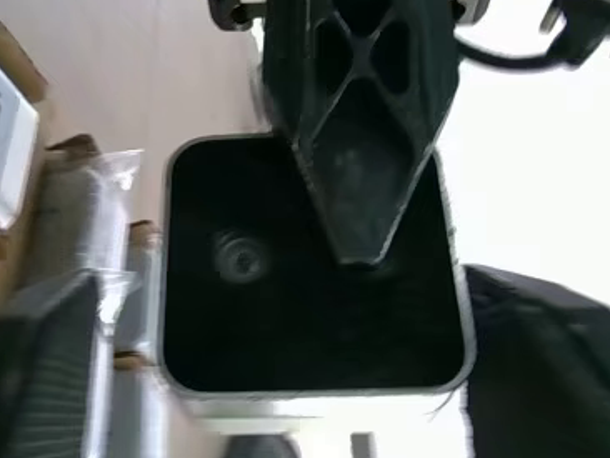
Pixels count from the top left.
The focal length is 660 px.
[request] Along the viewing direction, how far away is the point at [289, 94]? No need to be exact. Reply in plain English.
[reply] The depth of the point at [289, 94] is 4 inches.
[request] What's the depth of the point at [14, 155] in this frame? No need to be exact. Reply in plain English.
[reply] In camera coordinates, the point at [14, 155] has a depth of 6 inches.
[request] closest to cam between the point at [119, 207] and the point at [87, 278]? Reply in plain English.
[reply] Weighing the point at [119, 207] against the point at [87, 278] for camera distance, the nearer is the point at [87, 278].
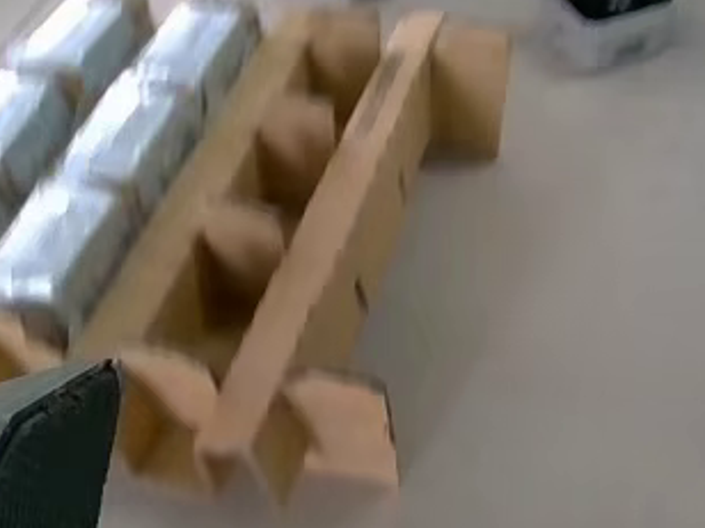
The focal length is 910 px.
[request] Along the viewing direction, how far away is the point at [561, 69]? No need to be exact. Reply in plain English.
[reply] The depth of the point at [561, 69] is 13 inches.
[request] What's the depth of the point at [326, 291] in this frame? No need to be exact. Reply in plain English.
[reply] In camera coordinates, the point at [326, 291] has a depth of 9 inches.
[request] closest to cam between the point at [225, 229] and the point at [630, 85]? Reply in plain English.
[reply] Weighing the point at [225, 229] against the point at [630, 85] for camera distance, the nearer is the point at [225, 229].
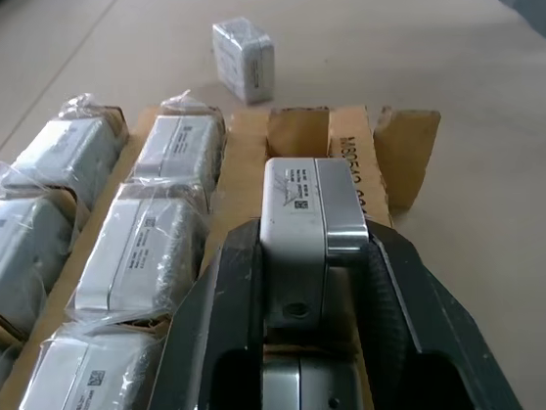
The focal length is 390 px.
[request] Along the viewing direction, how far away is the point at [310, 387]? No need to be exact. Reply in plain English.
[reply] The depth of the point at [310, 387] is 3 inches.
[request] What's the depth of the point at [119, 250] in this frame? No need to be exact. Reply in plain English.
[reply] In camera coordinates, the point at [119, 250] has a depth of 4 inches.
[request] closest to cam between the point at [357, 170] and the point at [35, 1]? Reply in plain English.
[reply] Weighing the point at [357, 170] against the point at [35, 1] for camera distance, the nearer is the point at [357, 170].
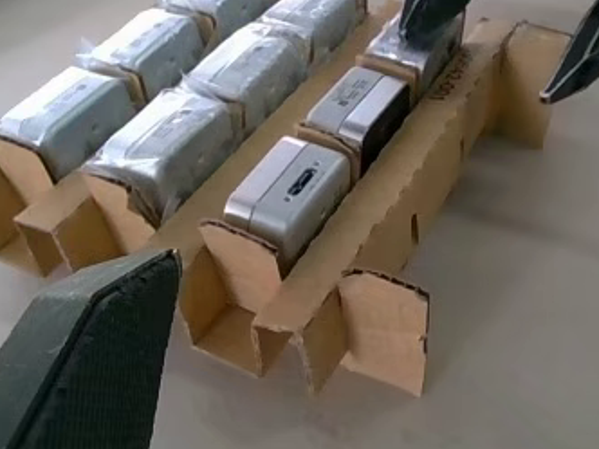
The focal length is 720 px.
[request] Along the viewing direction, how far away is the point at [322, 368]? No need to be exact. Reply in plain English.
[reply] The depth of the point at [322, 368] is 8 inches.
[request] What's the depth of the point at [513, 139] in this frame? No need to be exact. Reply in plain English.
[reply] In camera coordinates, the point at [513, 139] has a depth of 11 inches.
[request] closest to cam between the point at [534, 278] and the point at [446, 430]? Reply in plain English.
[reply] Weighing the point at [534, 278] against the point at [446, 430] for camera distance, the nearer is the point at [446, 430].
